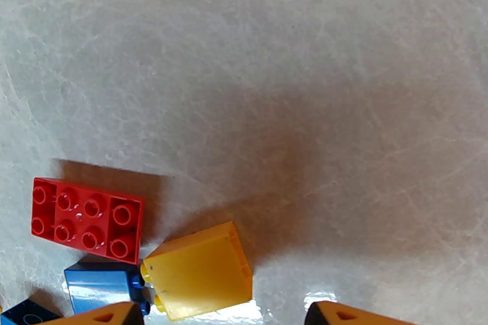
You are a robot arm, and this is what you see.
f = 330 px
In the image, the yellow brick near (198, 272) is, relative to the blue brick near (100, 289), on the right.
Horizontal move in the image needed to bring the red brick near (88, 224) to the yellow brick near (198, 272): right.
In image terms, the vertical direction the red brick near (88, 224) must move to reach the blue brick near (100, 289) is down.
